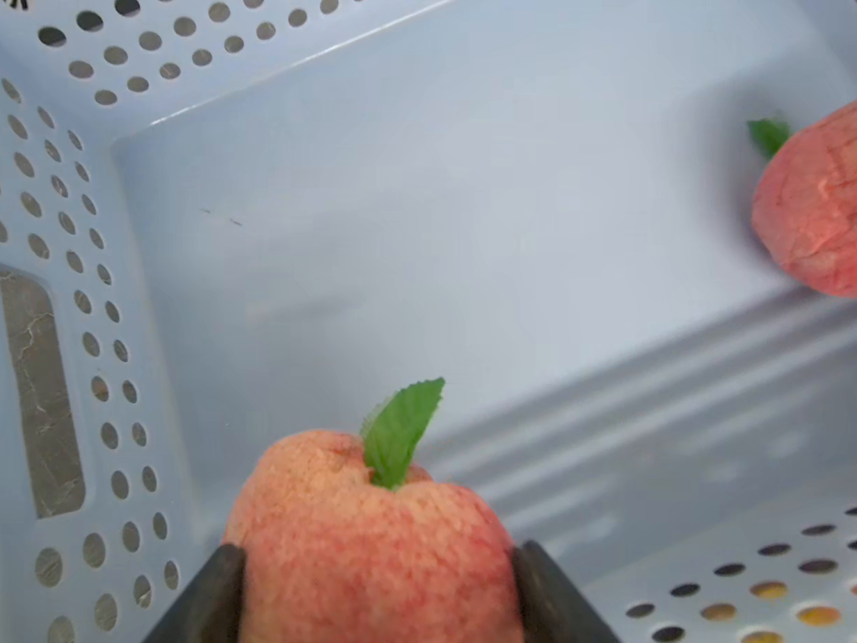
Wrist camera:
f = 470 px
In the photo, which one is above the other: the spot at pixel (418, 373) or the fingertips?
The spot at pixel (418, 373) appears above the fingertips in the photo.

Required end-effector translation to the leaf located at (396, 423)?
You'd move 5 mm to the right, 12 mm up and 25 mm forward.

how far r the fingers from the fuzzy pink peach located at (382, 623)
approx 19 mm

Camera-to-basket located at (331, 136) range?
Approximately 208 mm.

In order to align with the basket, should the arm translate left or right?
For the basket, it's left.

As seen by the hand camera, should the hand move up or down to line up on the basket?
Move up in the image.

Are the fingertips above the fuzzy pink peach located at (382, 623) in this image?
Yes.

